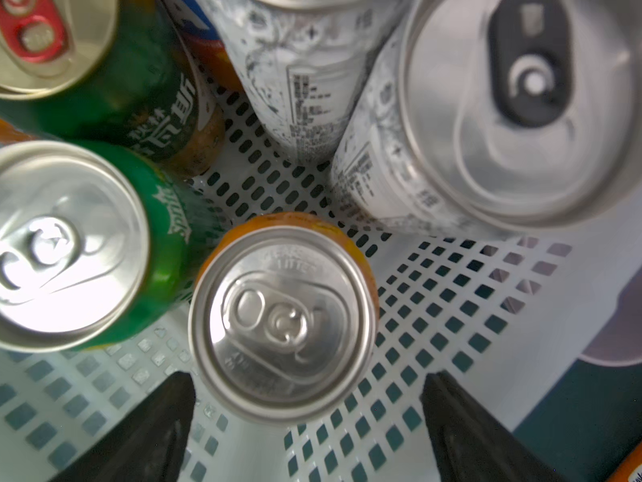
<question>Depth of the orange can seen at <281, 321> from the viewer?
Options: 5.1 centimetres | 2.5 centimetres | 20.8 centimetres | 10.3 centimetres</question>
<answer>10.3 centimetres</answer>
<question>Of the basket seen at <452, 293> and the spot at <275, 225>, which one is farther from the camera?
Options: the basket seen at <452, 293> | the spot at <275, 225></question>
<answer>the basket seen at <452, 293></answer>
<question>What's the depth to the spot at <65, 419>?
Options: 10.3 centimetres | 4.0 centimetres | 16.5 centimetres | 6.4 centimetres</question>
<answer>10.3 centimetres</answer>
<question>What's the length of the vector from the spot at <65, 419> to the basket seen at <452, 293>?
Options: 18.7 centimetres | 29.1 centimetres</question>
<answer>18.7 centimetres</answer>
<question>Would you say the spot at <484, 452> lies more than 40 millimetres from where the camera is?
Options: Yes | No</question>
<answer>Yes</answer>
